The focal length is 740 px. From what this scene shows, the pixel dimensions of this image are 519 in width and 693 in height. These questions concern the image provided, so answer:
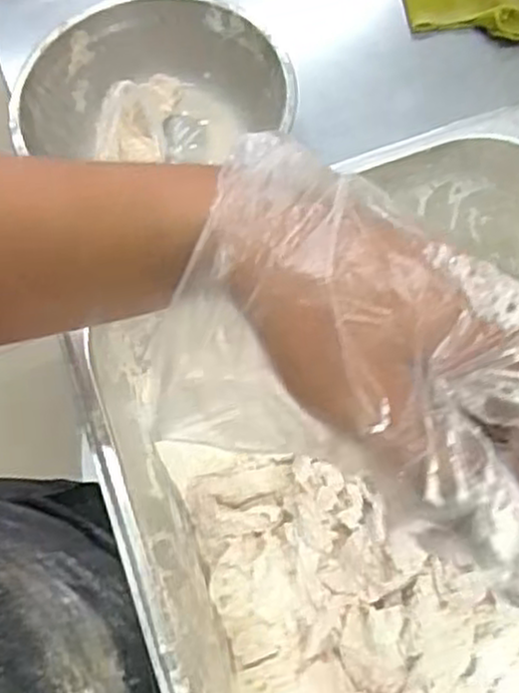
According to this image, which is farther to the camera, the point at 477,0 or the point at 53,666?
the point at 477,0

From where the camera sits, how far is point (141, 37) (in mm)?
607

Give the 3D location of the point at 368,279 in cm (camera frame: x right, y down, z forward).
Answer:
(3.0, -1.9, 20.3)

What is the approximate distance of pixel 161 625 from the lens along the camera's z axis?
1.191 feet

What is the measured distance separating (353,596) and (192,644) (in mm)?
115

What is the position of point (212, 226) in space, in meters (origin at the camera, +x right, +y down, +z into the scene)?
(-0.013, -0.035, 0.214)

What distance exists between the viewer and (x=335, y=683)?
1.529ft

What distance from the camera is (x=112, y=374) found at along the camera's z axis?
44.2cm

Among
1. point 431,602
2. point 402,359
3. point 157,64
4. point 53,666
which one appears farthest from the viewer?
point 157,64

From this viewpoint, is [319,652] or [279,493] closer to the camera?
[319,652]

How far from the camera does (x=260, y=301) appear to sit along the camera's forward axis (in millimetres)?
210

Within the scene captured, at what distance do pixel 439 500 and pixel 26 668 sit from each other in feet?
0.631

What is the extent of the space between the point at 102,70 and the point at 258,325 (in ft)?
1.585

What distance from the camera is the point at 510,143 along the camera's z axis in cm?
43.9

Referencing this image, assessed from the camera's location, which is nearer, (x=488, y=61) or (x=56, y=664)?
(x=56, y=664)

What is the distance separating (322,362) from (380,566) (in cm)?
29.1

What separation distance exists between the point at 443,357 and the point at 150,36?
0.501 m

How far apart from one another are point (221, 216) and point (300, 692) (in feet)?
1.142

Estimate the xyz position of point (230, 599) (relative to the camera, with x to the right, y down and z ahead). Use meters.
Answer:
(-0.016, 0.151, 0.481)

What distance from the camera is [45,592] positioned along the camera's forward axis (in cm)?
35.2

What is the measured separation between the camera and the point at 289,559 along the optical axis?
48.6 cm

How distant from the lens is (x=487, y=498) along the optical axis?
21.6 centimetres

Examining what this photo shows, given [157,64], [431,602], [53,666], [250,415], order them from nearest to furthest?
[250,415]
[53,666]
[431,602]
[157,64]
